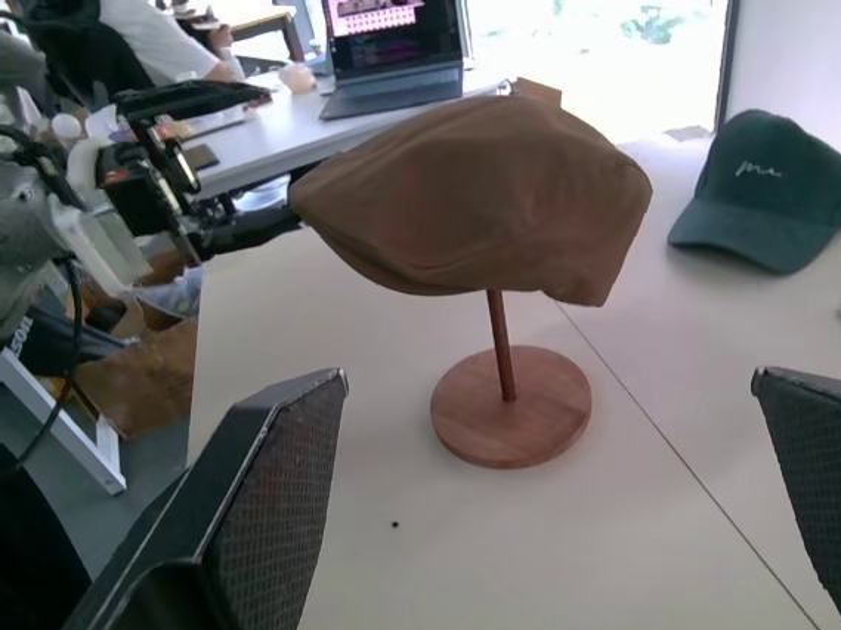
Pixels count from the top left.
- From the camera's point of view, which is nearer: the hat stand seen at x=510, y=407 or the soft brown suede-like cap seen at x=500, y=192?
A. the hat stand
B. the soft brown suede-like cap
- B. the soft brown suede-like cap
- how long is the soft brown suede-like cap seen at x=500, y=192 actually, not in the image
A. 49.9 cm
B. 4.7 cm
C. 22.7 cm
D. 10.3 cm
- C. 22.7 cm
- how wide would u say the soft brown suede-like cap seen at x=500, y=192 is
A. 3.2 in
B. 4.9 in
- B. 4.9 in
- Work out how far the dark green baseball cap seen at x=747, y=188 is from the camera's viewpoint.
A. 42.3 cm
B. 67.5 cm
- B. 67.5 cm
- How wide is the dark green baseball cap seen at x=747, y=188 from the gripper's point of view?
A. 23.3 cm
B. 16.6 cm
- B. 16.6 cm
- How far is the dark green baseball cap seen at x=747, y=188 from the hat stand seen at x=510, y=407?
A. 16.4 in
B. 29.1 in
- A. 16.4 in
